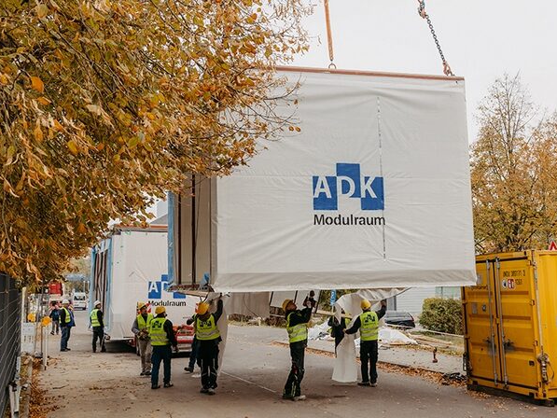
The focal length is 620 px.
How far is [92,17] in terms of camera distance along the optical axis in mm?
4245

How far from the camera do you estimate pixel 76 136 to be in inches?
163

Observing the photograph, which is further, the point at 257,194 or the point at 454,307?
the point at 454,307

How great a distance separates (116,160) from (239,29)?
2.94m

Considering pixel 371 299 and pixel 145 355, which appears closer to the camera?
pixel 371 299

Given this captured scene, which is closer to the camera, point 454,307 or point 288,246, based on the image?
point 288,246

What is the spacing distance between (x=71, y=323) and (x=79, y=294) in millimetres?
54217

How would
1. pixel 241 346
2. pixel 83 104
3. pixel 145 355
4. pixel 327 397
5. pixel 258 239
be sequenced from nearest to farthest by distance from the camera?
pixel 83 104 → pixel 258 239 → pixel 327 397 → pixel 145 355 → pixel 241 346

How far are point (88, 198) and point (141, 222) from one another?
5.41ft

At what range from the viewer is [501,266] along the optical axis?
11.7 metres

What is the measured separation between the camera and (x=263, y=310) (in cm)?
1473

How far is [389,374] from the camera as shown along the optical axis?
615 inches

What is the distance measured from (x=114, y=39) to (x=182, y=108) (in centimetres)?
121

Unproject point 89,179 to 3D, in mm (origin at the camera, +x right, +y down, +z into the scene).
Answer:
(-1662, -258, 5429)

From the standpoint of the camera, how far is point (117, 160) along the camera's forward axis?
16.7ft

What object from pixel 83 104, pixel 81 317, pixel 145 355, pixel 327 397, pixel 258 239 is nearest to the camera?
pixel 83 104

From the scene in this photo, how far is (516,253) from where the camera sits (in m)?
11.3

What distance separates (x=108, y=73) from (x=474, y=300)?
9.52m

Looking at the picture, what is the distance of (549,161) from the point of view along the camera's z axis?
78.4 ft

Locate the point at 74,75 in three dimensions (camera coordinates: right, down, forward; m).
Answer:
(-1.73, -1.13, 5.23)

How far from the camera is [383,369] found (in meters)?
16.8

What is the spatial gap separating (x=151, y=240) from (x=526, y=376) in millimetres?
11694

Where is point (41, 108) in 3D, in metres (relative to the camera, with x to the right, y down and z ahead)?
(-1.86, -0.79, 4.86)
